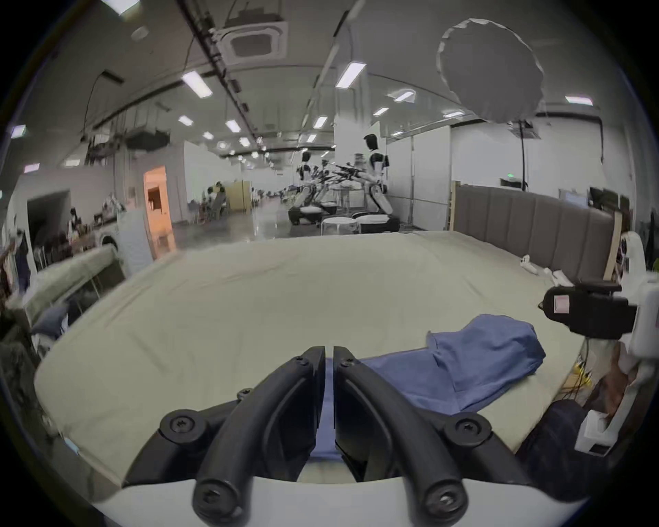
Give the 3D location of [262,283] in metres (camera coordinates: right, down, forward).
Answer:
(-0.203, 0.058, 0.567)

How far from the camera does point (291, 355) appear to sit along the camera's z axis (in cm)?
31.2

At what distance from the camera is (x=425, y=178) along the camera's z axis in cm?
289.5

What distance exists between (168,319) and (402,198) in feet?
13.700

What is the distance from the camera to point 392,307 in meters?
0.440

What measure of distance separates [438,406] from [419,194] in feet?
11.894

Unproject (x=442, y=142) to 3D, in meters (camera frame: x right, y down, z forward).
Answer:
(1.722, -1.853, 2.257)

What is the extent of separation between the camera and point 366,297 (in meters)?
0.491

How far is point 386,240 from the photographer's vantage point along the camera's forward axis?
3.367ft

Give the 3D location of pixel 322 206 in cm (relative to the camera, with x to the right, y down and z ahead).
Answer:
(-19.1, -147.9, 485.0)

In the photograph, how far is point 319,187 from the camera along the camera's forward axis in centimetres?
516.4

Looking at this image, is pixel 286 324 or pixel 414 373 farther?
pixel 286 324

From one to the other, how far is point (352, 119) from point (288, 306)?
6778 millimetres

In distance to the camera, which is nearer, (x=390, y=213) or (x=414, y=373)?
(x=414, y=373)

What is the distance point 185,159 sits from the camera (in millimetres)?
4992

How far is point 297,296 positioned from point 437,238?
983 mm

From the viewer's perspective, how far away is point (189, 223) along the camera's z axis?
18.801 ft

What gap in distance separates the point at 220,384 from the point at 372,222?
262.9 centimetres

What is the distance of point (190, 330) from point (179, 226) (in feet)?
24.661

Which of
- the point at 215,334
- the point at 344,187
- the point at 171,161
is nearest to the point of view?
the point at 215,334

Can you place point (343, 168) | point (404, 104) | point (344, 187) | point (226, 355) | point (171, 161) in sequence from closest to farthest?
1. point (226, 355)
2. point (343, 168)
3. point (344, 187)
4. point (171, 161)
5. point (404, 104)

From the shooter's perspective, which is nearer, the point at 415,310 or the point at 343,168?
the point at 415,310

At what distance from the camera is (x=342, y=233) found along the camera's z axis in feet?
5.440
